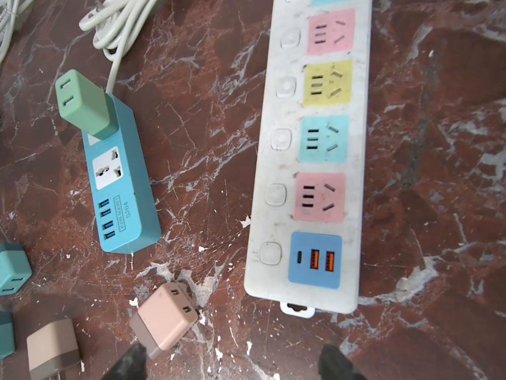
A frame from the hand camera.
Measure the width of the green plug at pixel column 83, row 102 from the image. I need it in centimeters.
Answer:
4.3 centimetres
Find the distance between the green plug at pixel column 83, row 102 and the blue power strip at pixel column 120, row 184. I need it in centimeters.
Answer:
7.3 centimetres
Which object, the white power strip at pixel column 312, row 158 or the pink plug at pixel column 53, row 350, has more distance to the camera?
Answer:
the pink plug
